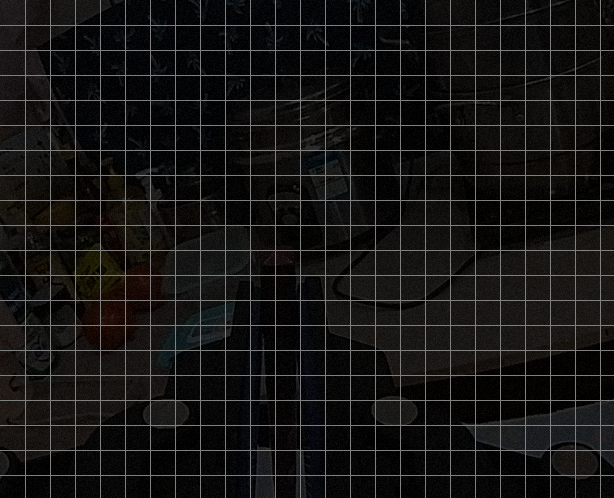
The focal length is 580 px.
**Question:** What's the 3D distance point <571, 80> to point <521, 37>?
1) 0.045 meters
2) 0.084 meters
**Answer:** 2

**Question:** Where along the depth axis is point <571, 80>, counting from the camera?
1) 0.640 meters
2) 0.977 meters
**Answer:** 1

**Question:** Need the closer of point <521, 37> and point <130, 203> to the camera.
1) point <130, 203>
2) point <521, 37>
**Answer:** 2

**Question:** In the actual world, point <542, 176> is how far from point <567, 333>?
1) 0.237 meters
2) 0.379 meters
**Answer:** 1

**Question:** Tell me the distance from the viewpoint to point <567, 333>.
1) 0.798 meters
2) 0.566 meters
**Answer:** 2

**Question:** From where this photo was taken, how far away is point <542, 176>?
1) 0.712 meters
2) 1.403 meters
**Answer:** 1

